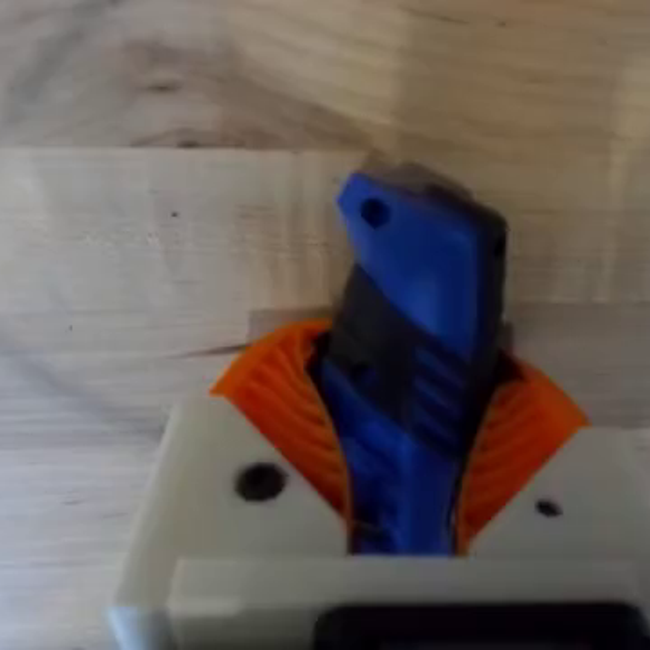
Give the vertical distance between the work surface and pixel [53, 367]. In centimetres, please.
It's 0.0 cm up.
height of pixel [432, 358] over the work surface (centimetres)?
It's 5.1 cm up.
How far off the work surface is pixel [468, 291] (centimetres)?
It's 5.0 cm up.
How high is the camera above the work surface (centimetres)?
The camera is at 18.3 cm.
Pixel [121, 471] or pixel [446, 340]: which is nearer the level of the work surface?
It's pixel [121, 471].
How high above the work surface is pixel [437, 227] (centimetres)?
Its height is 4.6 cm.
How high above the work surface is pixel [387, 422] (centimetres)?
Its height is 5.0 cm.
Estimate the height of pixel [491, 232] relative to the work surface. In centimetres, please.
It's 4.6 cm up.
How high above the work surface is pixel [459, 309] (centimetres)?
Its height is 5.1 cm.
